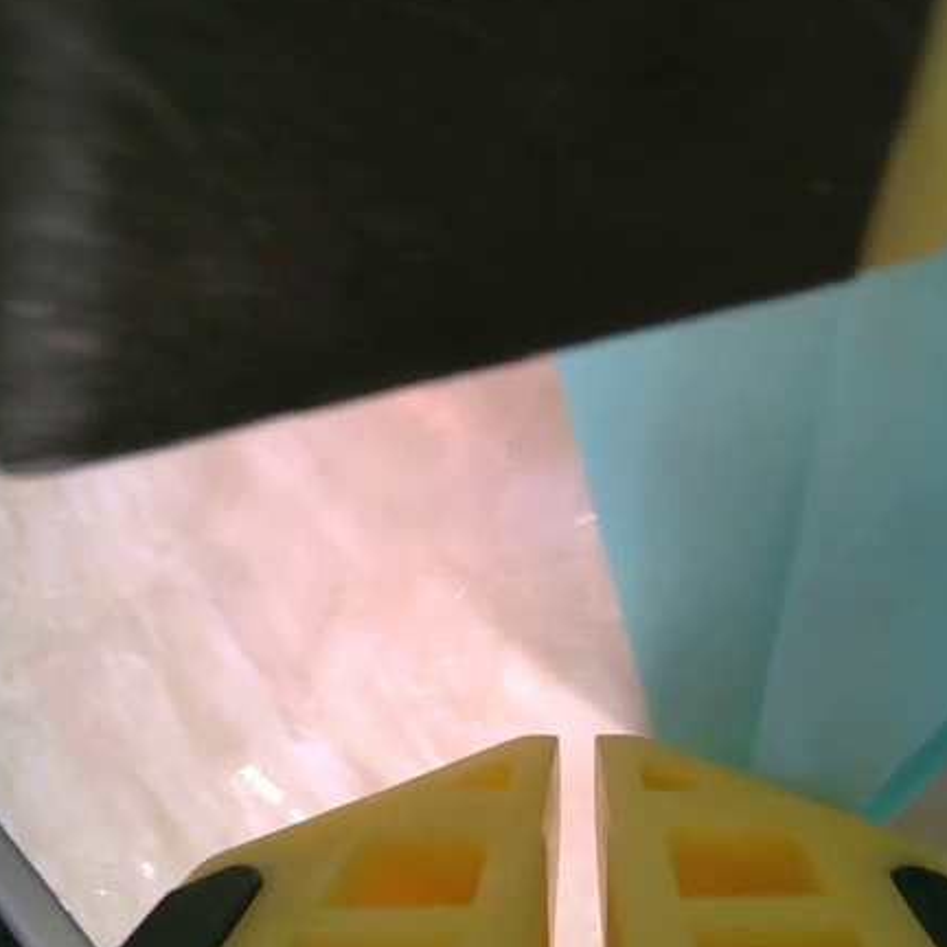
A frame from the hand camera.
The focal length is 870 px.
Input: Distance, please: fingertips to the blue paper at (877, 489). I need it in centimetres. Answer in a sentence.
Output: I'd put it at 4.4 centimetres.
